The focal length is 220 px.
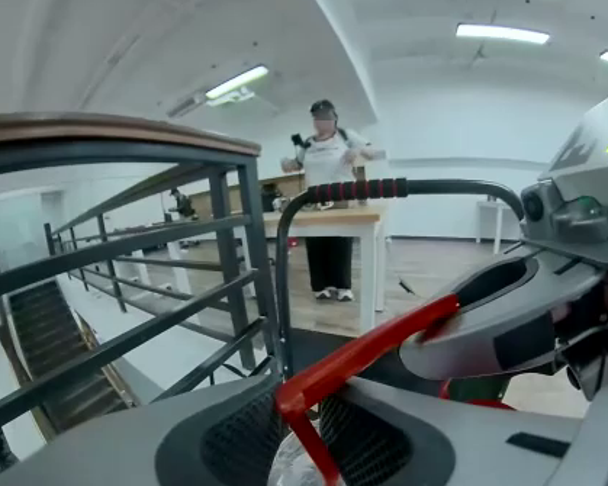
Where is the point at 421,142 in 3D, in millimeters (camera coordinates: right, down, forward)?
(2065, -1798, 3536)

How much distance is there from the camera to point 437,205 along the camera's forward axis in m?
3.71

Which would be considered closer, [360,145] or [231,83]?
[360,145]

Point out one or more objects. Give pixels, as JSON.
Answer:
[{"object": "red handle", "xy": [360, 351]}]

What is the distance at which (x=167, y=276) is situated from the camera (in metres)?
2.83

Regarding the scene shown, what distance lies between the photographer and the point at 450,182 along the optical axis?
36.0cm

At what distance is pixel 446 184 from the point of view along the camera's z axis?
14.28 inches

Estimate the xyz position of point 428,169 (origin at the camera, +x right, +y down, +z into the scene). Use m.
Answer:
(2.228, -1.360, 3.634)

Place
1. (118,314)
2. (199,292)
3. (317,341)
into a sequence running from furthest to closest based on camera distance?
(199,292) > (118,314) > (317,341)

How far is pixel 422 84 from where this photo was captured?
323.6 cm

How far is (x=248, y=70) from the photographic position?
285.9 cm

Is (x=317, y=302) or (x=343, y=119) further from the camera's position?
(x=343, y=119)

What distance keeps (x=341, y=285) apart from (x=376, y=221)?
1155mm

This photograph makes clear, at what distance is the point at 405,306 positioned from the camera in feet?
5.15

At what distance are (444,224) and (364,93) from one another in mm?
2651

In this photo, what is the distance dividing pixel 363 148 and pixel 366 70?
230.1 centimetres

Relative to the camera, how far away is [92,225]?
4099mm

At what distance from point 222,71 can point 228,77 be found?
21.9 cm
